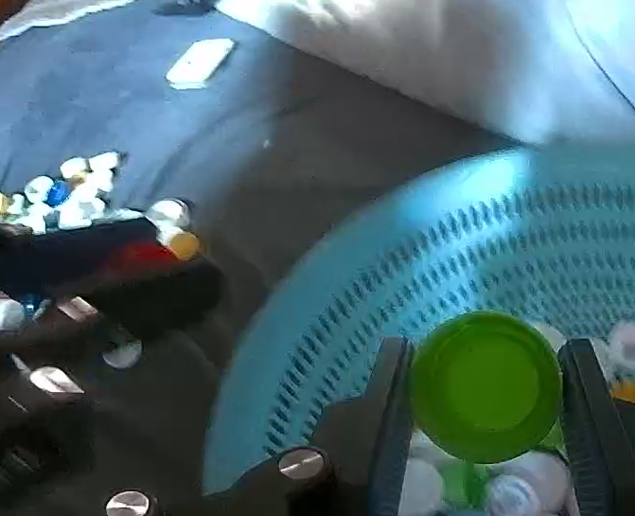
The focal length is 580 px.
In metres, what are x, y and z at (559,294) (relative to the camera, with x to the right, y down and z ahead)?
(0.153, 0.025, 0.348)

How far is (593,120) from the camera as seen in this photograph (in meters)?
0.45

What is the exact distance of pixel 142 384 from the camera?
0.40 metres

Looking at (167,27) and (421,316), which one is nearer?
(421,316)

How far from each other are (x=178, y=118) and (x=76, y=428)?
0.59 metres

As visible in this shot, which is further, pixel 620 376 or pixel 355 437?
pixel 620 376

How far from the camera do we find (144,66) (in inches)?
29.83

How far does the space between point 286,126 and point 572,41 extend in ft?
0.98

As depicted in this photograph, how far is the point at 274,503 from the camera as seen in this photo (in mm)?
75

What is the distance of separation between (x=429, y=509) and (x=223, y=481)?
109 mm

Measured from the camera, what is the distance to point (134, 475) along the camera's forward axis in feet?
1.15

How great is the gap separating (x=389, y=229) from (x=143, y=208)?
305 millimetres

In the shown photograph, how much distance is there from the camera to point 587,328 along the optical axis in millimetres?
344

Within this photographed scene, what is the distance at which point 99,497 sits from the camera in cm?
34.3

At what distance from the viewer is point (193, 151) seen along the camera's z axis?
1.937 ft

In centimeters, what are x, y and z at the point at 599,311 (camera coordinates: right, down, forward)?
(17.9, 3.7, 34.2)

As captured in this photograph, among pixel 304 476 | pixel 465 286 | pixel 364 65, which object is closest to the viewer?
pixel 304 476

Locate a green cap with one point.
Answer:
(487, 385)
